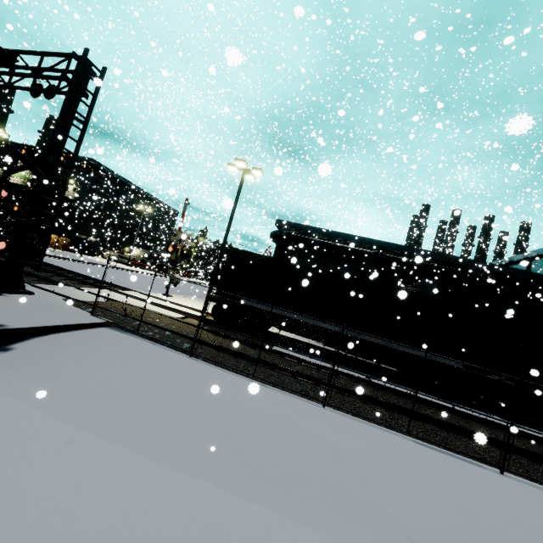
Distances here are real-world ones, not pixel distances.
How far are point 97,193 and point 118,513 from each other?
5307 centimetres

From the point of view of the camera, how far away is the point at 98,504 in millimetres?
2656

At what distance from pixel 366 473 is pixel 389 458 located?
0.94 m

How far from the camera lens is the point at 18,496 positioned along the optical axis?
2.52 metres

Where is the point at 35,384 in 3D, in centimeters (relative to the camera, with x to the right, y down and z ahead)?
(-445, 213, 511)

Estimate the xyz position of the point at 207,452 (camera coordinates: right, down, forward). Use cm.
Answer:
(-109, 307, 461)

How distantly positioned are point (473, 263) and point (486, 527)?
2819cm

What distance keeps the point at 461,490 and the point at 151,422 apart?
19.1 ft

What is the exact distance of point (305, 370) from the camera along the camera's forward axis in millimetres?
9898

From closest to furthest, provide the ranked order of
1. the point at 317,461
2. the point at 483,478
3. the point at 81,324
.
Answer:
the point at 317,461
the point at 483,478
the point at 81,324

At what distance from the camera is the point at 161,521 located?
266 centimetres

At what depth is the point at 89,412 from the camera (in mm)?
4730

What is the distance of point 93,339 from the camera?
7.66 meters

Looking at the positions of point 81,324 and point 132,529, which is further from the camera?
point 81,324

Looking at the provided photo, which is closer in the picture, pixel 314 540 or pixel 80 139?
pixel 314 540

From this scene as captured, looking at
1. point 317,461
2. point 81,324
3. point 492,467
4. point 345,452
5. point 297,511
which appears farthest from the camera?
point 81,324

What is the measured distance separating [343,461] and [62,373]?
5.87 metres

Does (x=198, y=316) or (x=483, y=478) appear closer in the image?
(x=483, y=478)

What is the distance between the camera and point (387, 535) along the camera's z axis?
3879mm

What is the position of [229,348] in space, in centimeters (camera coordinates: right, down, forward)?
(-155, 283, 1002)

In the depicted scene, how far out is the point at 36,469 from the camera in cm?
285

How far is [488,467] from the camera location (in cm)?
636

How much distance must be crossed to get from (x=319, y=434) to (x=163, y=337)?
19.3 feet
